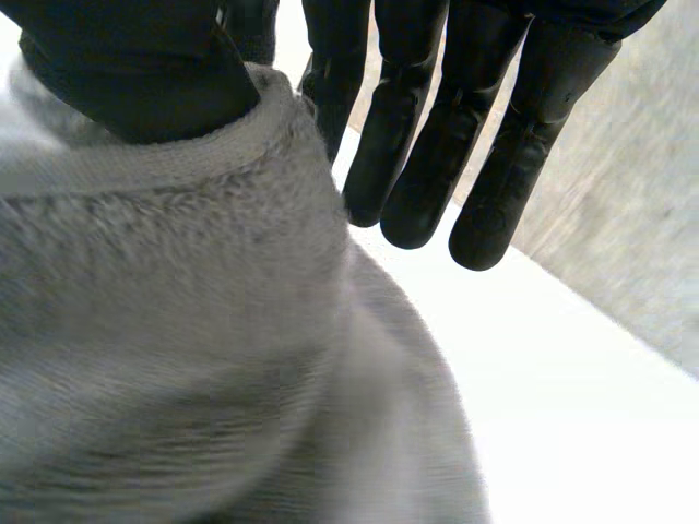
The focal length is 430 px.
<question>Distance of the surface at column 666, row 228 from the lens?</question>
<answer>Roughly 53.0 centimeters</answer>
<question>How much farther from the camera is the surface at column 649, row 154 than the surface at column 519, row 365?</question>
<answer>Roughly 16.7 centimeters</answer>
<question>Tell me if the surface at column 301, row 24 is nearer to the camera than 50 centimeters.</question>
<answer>No</answer>
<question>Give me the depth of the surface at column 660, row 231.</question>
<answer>Roughly 53.4 centimeters</answer>
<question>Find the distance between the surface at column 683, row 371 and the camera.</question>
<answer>Roughly 53.1 centimeters</answer>
